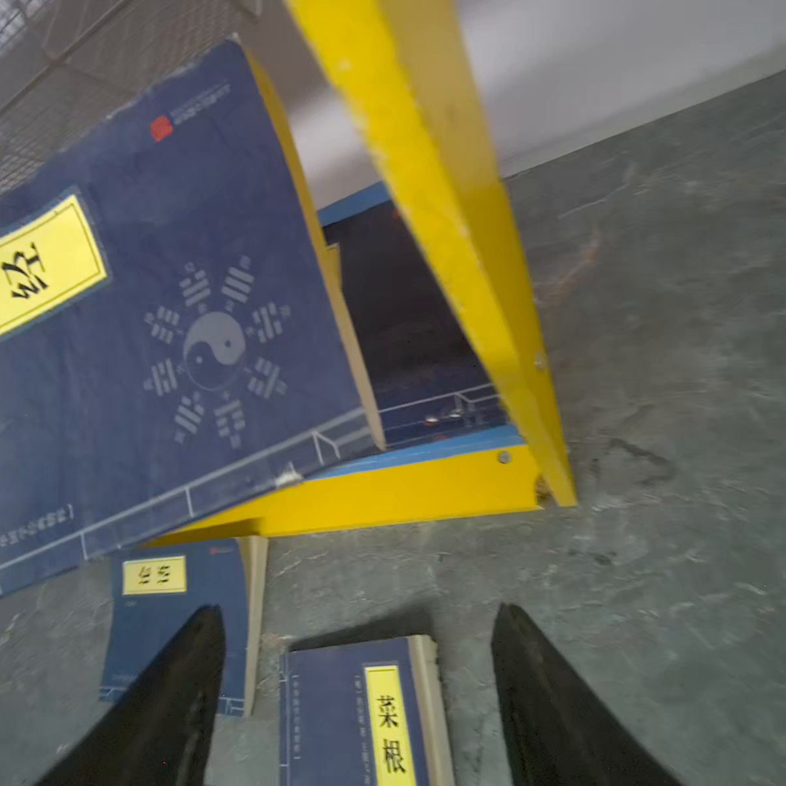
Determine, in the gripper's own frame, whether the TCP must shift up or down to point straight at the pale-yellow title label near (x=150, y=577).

down

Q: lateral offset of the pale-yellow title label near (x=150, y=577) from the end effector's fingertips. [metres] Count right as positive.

-0.206

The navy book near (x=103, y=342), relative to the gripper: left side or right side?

left

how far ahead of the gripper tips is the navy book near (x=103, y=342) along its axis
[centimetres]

8.8

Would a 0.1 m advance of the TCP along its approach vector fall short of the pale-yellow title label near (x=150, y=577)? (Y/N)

Y.

